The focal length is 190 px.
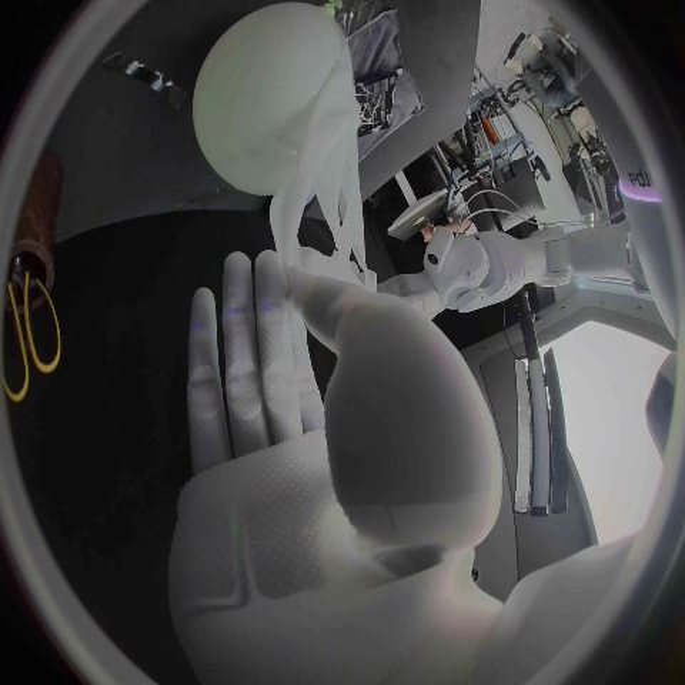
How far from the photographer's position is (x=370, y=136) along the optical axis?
0.354 metres

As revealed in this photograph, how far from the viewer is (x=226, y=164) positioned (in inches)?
5.33

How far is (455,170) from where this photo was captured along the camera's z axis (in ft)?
3.061

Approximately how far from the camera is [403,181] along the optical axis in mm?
1320

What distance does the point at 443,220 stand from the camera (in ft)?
5.833

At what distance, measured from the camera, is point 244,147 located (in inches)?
4.99

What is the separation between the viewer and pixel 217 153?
125 millimetres
